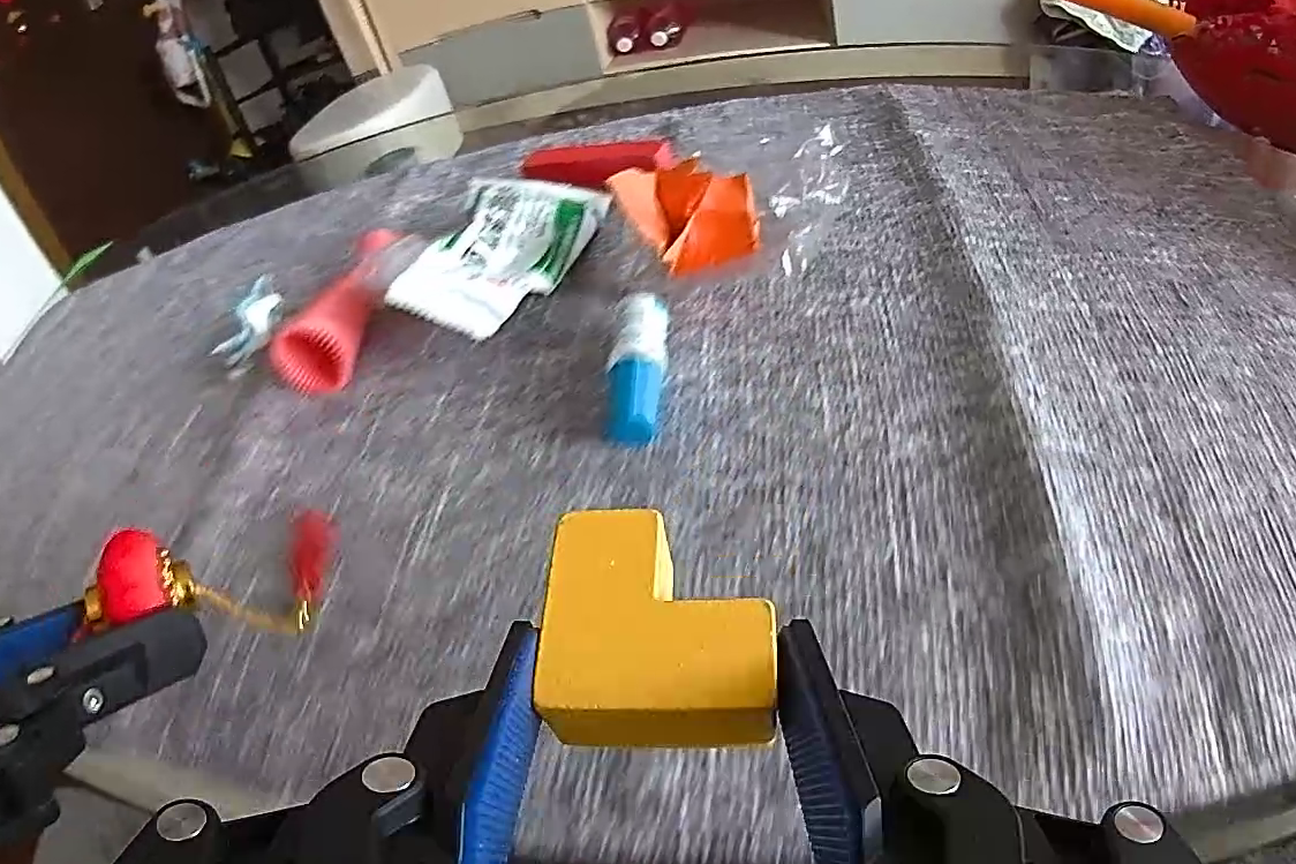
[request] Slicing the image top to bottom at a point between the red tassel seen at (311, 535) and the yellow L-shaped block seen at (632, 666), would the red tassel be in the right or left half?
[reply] Left.
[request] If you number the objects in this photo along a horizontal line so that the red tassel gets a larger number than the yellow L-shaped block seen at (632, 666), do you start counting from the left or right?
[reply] Right.
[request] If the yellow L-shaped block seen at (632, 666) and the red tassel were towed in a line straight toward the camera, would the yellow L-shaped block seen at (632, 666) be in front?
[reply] Yes.
